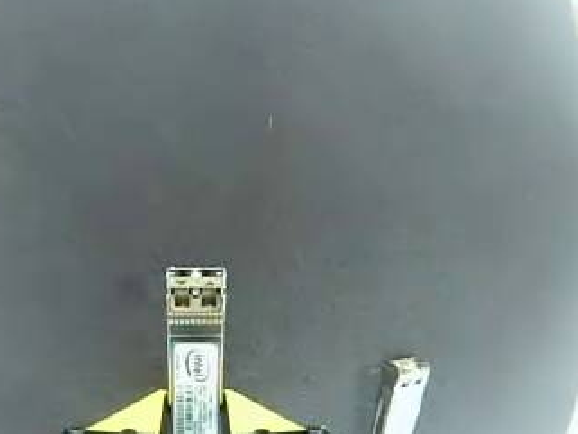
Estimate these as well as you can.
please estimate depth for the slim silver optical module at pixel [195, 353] 9.2 centimeters
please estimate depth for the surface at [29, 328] 8.9 centimeters
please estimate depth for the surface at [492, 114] 15.8 centimeters
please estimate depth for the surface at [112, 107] 10.1 centimeters
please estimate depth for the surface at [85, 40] 9.8 centimeters
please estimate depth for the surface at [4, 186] 8.8 centimeters
